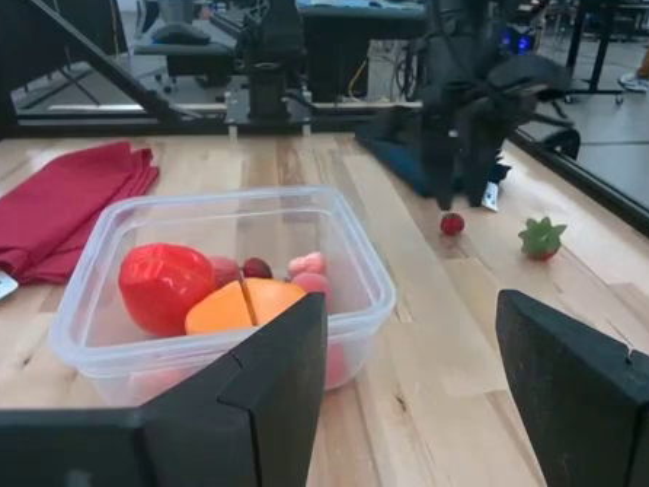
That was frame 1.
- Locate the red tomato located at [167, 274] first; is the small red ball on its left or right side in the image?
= right
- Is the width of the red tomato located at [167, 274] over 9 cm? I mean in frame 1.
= No
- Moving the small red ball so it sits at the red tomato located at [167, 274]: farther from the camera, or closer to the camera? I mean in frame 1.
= closer
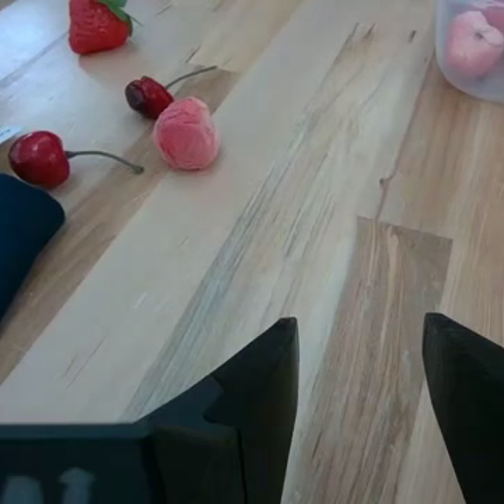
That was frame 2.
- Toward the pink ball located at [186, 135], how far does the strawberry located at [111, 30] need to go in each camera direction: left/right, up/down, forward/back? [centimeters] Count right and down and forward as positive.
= (6.3, 7.9, -6.5)
